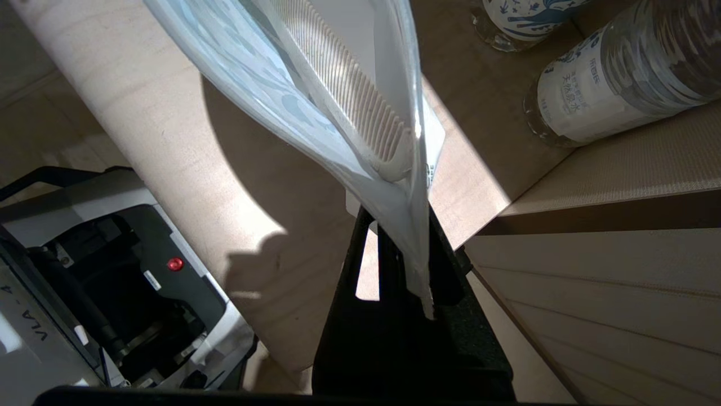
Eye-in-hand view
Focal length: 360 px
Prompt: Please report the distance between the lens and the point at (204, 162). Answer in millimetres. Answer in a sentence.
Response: From the lens, the point at (204, 162) is about 241 millimetres away.

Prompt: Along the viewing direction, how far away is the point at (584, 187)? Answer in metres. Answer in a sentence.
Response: The point at (584, 187) has a depth from the camera of 0.215 metres.

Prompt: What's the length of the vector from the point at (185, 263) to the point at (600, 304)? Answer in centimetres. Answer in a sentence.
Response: From the point at (185, 263) to the point at (600, 304) it is 79.7 centimetres.

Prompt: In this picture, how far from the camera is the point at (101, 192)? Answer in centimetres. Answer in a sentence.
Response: The z-distance from the camera to the point at (101, 192) is 69.9 centimetres.

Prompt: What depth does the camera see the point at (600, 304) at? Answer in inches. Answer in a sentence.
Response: The range from the camera to the point at (600, 304) is 26.4 inches.

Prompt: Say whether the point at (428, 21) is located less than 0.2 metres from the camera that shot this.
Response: nope

